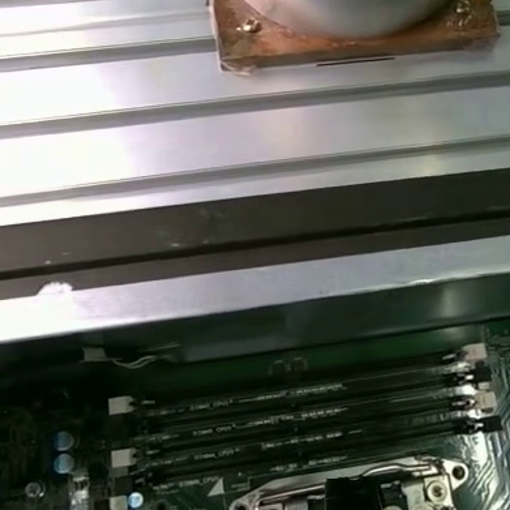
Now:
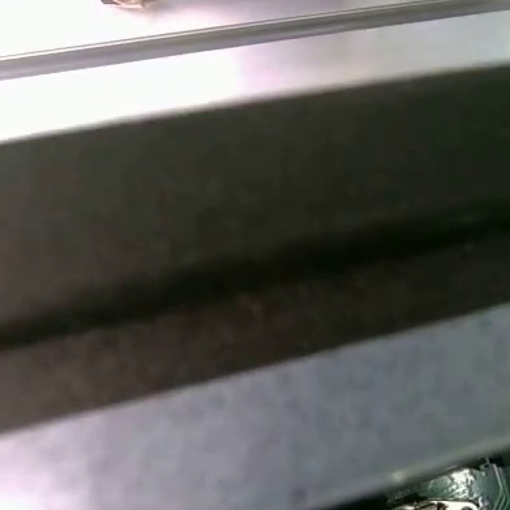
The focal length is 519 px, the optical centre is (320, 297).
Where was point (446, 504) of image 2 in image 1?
[443, 460]
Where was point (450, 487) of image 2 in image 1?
[448, 448]
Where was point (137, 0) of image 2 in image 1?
[247, 69]
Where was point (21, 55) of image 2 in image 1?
[164, 107]
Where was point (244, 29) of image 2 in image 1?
[324, 93]
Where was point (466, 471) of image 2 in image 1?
[460, 436]
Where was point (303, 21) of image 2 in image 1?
[369, 89]
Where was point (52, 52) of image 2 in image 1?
[185, 105]
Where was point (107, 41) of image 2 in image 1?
[223, 98]
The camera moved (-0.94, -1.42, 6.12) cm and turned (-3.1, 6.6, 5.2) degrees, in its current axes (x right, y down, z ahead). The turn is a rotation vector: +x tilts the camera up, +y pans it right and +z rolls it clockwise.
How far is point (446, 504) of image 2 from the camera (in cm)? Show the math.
In image 1: (443, 460)
Lens distortion: small
With the camera's turn undone = (443, 460) rotated by (3.1, -6.6, -5.2) degrees = (392, 418)
Parallax in y = 418 - 504 = -86 px
Pixels from centre = 418 - 297 = 121 px
Depth = (focal length × move down - pixels from centre × move ahead) / parallax = (519 × (-1.42) - 121 × 6.12) / (-86) = (-736.98 - 740.52) / (-86) = -1477.5 / (-86) = 17.2 cm
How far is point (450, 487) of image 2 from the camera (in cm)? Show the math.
In image 1: (448, 448)
Lens distortion: small
With the camera's turn undone = (448, 448) rotated by (3.1, -6.6, -5.2) degrees = (396, 406)
Parallax in y = 406 - 487 = -81 px
Pixels from centre = 406 - 297 = 109 px
Depth = (focal length × move down - pixels from centre × move ahead) / parallax = (519 × (-1.42) - 109 × 6.12) / (-81) = (-736.98 - 667.08) / (-81) = -1404.06 / (-81) = 17.3 cm
